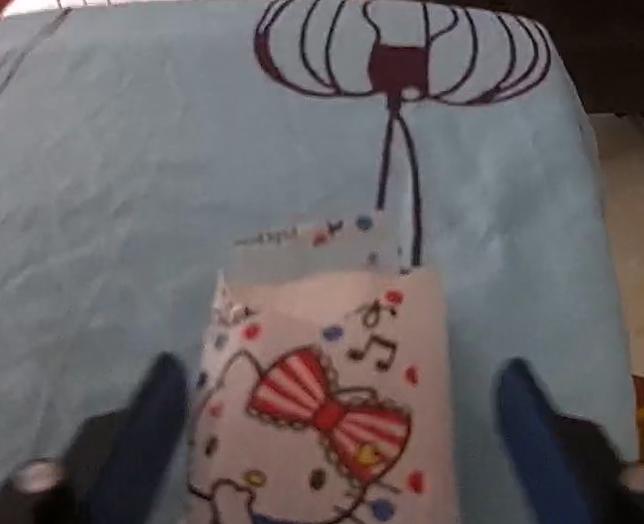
Question: Find the distance between the surface at <588, 281> and the camera.
Answer: 6.0 in

Question: Looking at this photo, is the surface at <68, 2> or the surface at <263, 342> farther from where the picture was taken?
Answer: the surface at <68, 2>

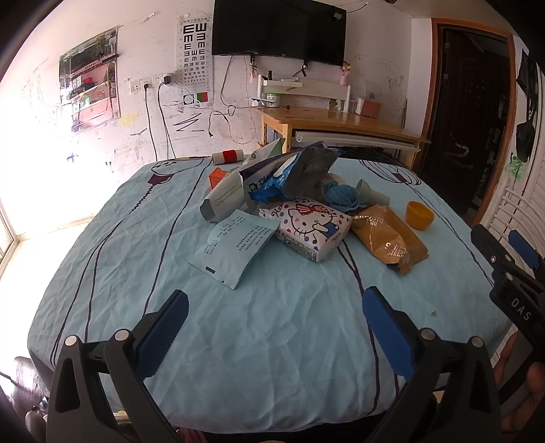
Question: Find the distance between the surface at <281, 75> and the camera.
Answer: 47.4 in

Question: Looking at this photo, is the surface at <265, 209> or the surface at <312, 126> farther from where the picture was taken?
Answer: the surface at <312, 126>

